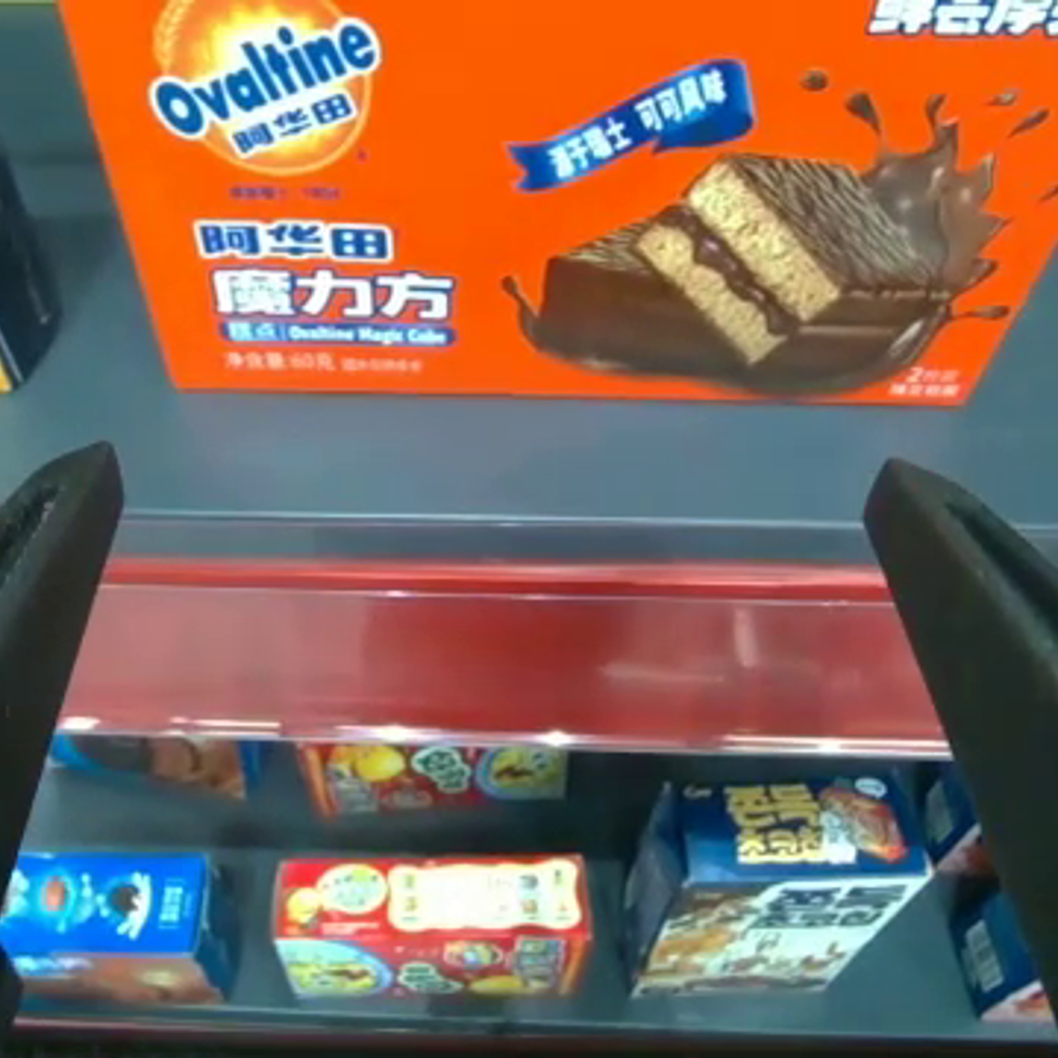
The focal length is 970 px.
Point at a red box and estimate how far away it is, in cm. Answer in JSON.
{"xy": [459, 924], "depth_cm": 45.1}
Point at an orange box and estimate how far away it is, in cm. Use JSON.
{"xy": [700, 201], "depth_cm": 19.9}
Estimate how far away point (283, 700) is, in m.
0.199
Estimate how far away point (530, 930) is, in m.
0.449
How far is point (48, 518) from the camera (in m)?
0.105
